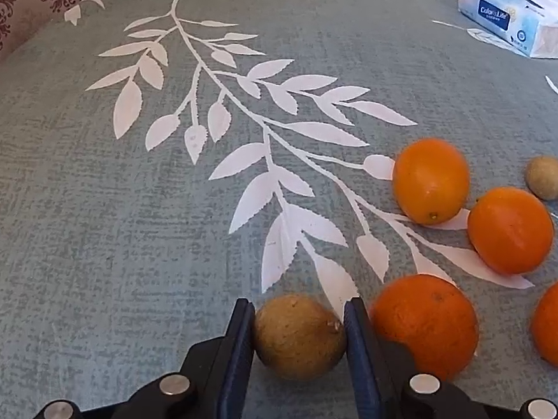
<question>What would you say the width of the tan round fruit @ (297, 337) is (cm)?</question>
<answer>Around 2.8 cm.</answer>
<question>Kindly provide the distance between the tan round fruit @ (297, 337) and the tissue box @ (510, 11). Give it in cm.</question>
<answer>Around 40.3 cm.</answer>
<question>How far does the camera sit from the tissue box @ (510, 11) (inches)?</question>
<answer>Around 13.1 in.</answer>
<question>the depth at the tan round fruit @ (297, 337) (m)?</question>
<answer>Around 0.105 m.</answer>
